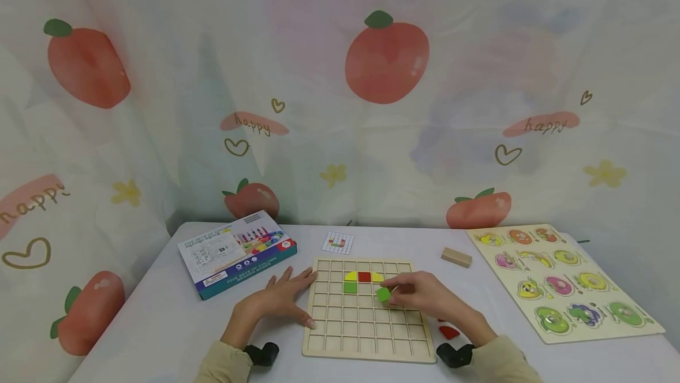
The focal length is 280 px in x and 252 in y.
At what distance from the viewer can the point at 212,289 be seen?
54.2 cm

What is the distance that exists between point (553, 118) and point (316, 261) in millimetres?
581

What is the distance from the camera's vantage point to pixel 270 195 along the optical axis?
722mm

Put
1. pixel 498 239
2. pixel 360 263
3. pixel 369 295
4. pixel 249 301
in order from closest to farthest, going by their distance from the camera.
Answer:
pixel 249 301
pixel 369 295
pixel 360 263
pixel 498 239

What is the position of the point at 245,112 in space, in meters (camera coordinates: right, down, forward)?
(-0.194, -0.179, 0.562)

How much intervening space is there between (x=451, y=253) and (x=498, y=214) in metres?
0.196

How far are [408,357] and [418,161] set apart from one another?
1.398 feet

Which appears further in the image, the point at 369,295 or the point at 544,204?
the point at 544,204

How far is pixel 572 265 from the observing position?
2.066 feet

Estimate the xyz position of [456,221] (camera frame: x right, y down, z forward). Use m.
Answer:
(0.304, 0.088, 0.744)

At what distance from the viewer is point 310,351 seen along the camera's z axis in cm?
46.8

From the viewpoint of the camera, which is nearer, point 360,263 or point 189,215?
point 360,263

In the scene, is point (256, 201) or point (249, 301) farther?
point (256, 201)

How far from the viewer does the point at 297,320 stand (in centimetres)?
50.0

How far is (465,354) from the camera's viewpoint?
0.417 metres

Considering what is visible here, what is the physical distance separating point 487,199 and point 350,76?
18.37 inches

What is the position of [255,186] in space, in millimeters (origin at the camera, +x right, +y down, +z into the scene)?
(-218, -13, 702)

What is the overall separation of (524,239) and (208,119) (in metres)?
0.793

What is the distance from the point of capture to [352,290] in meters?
0.570

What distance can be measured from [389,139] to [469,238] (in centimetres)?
34.0

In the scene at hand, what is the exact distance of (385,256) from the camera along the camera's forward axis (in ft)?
2.100

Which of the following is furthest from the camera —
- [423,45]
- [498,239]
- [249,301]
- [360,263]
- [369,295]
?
[498,239]

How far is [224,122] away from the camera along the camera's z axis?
0.589 m
